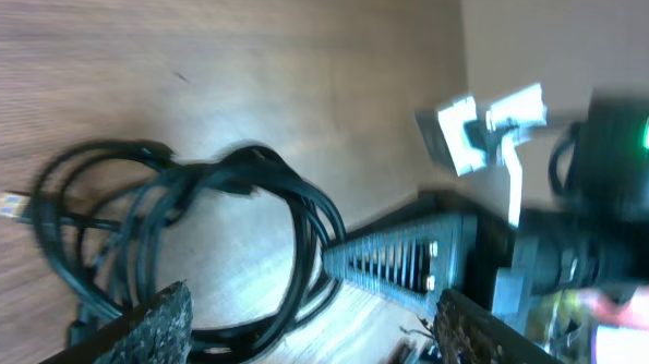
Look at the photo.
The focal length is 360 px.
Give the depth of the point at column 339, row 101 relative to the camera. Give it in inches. About 16.0 in
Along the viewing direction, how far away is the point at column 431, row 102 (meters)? About 0.602 m
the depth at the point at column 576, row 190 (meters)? About 0.213 m
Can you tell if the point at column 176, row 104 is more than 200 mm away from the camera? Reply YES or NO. YES
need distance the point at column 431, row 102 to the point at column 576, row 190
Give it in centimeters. About 41.5 cm
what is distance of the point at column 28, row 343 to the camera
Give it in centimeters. About 19.3 cm
